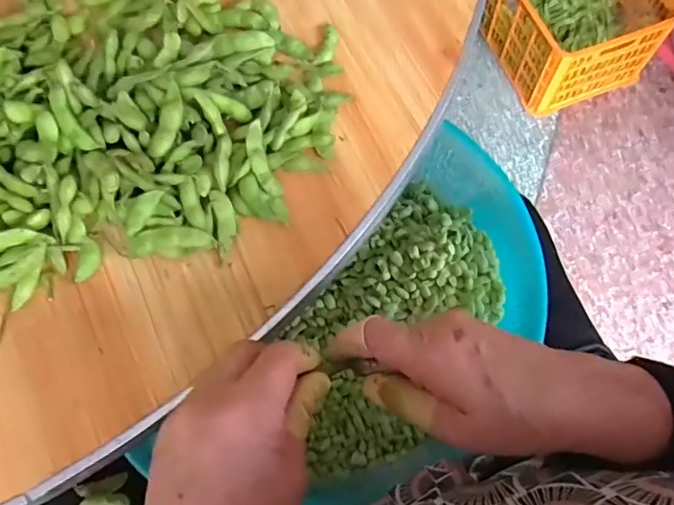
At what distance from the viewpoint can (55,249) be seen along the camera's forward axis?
35.1 centimetres

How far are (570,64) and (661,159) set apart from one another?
0.328 metres

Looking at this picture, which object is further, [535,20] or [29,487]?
[535,20]

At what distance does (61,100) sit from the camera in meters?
0.360

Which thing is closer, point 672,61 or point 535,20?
point 535,20

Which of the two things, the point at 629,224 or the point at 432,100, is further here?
the point at 629,224

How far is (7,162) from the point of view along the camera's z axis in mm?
364

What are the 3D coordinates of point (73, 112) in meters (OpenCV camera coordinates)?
(-0.176, -0.093, 0.365)

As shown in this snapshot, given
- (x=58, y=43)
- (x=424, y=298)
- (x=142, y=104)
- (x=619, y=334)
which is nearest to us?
(x=142, y=104)

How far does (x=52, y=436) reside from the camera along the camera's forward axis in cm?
31.7

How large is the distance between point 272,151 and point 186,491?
233 millimetres

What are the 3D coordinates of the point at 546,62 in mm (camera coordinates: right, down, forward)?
(470, -423, 1155)

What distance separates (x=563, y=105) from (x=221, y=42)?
1.107 metres

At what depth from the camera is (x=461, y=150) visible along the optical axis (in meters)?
0.534

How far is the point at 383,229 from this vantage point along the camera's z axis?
564mm

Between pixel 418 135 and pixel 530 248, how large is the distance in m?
0.185

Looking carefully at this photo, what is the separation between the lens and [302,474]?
24.1 cm

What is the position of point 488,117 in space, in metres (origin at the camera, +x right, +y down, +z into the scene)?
(0.373, -0.330, 1.269)

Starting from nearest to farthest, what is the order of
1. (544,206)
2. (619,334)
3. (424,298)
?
1. (424,298)
2. (619,334)
3. (544,206)

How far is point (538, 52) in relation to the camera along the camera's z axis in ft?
3.825

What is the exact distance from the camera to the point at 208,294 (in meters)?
0.344

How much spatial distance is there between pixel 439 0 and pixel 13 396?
41.4 centimetres

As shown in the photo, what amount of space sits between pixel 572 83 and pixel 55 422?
1.243 m
